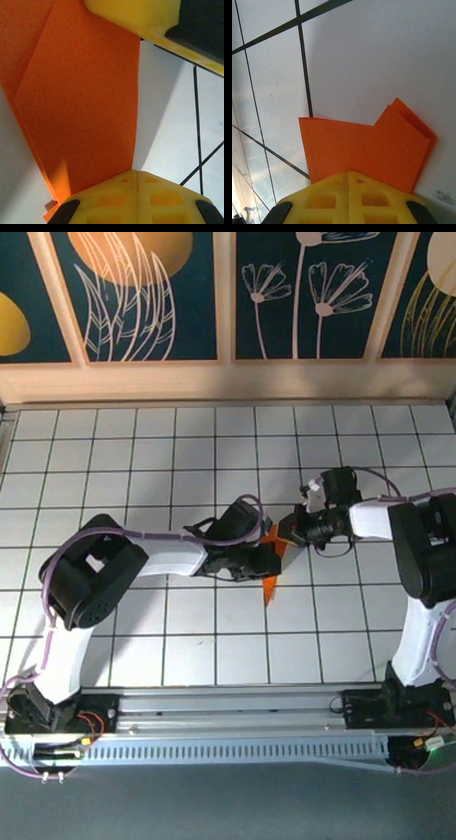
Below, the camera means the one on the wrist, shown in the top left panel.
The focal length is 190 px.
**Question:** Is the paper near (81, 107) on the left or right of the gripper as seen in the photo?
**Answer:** left

